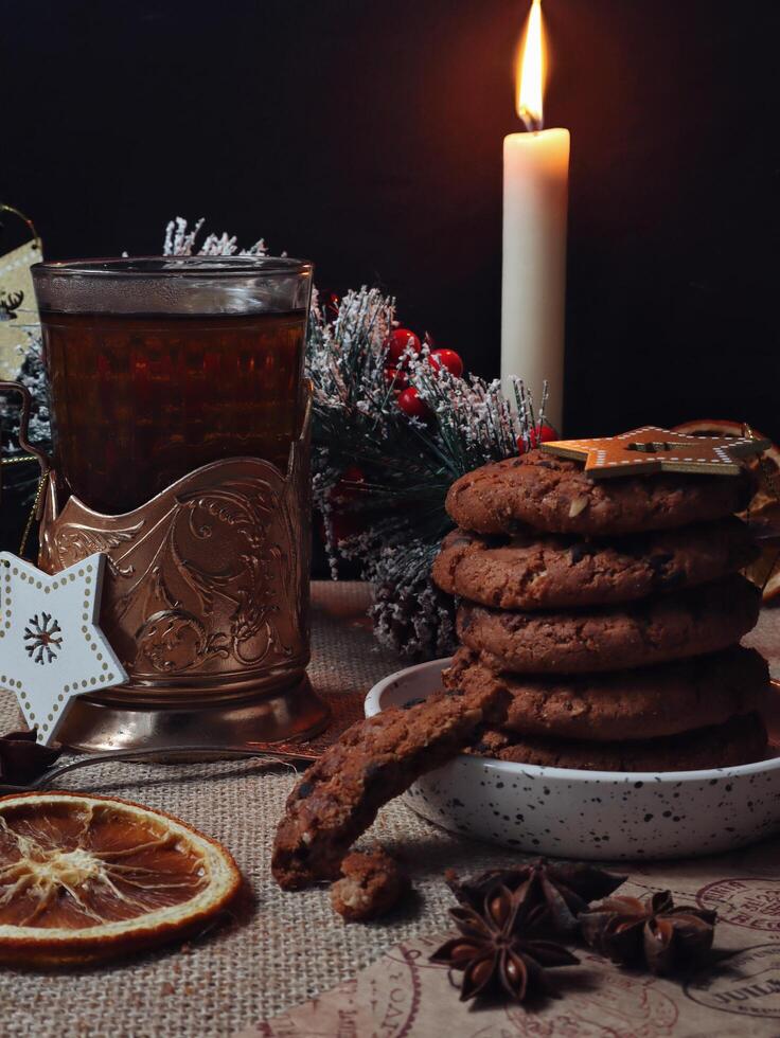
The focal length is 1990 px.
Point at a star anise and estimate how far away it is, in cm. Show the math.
Location: (544, 890)
Edge pixels: (450, 888), (624, 881)
Span in the image = √((624 − 450)² + (888 − 881)²) = 174 px
Physical span ≈ 3.6 cm
Depth = focal length × physical span / span in the image = 1990 × 3.6 / 174 = 41.2 cm
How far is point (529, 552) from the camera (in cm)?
44.2
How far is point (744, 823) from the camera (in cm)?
43.4
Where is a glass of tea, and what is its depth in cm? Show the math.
Location: (169, 369)
Edge pixels: (52, 422), (308, 303)
Span in the image = √((308 − 52)² + (422 − 303)²) = 282 px
Physical span ≈ 7.0 cm
Depth = focal length × physical span / span in the image = 1990 × 7.0 / 282 = 49.4 cm
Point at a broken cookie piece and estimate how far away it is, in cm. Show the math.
Location: (371, 777)
Edge pixels: (271, 864), (496, 684)
Span in the image = √((496 − 271)² + (864 − 684)²) = 288 px
Physical span ≈ 6.2 cm
Depth = focal length × physical span / span in the image = 1990 × 6.2 / 288 = 42.8 cm
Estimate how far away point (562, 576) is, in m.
0.43
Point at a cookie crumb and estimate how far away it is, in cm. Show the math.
Location: (368, 886)
Edge pixels: (335, 911), (396, 862)
Span in the image = √((396 − 335)² + (911 − 862)²) = 78 px
Physical span ≈ 1.6 cm
Depth = focal length × physical span / span in the image = 1990 × 1.6 / 78 = 40.8 cm
